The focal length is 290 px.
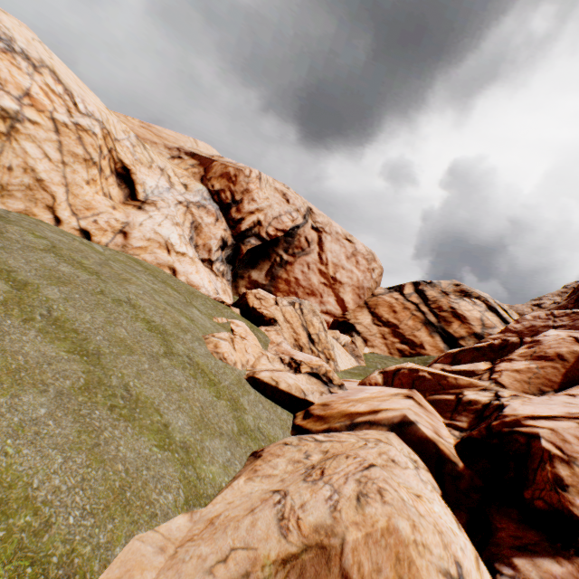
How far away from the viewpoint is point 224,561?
4.37 m

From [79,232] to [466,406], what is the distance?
913 inches

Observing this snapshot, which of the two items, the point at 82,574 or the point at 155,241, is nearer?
the point at 82,574

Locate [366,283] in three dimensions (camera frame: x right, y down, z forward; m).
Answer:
(10.61, -0.81, 39.72)

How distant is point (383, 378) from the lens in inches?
636

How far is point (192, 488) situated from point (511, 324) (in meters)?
35.1

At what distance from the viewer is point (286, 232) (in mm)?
33594

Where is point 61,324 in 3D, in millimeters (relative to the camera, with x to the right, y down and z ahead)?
(-6423, 983, 8172)

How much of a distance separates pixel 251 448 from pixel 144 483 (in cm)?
356

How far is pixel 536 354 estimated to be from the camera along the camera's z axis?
14281 millimetres

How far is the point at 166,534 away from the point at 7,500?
8.28 feet

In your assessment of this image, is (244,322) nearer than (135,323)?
No

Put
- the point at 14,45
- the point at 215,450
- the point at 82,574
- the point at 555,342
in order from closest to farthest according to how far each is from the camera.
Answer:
the point at 82,574 < the point at 215,450 < the point at 555,342 < the point at 14,45

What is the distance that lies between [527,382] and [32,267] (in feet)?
65.5

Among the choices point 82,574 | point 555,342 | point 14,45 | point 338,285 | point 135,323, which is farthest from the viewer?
point 338,285

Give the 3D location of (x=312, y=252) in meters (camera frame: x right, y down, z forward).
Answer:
(2.90, -4.61, 36.41)

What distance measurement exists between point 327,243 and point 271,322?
65.1 ft

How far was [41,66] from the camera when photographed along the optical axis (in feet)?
54.4

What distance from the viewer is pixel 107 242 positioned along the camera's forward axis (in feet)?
65.0

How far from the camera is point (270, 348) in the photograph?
17125 millimetres

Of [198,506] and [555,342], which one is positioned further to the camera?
[555,342]

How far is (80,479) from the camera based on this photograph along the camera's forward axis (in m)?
5.15

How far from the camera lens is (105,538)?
4688mm
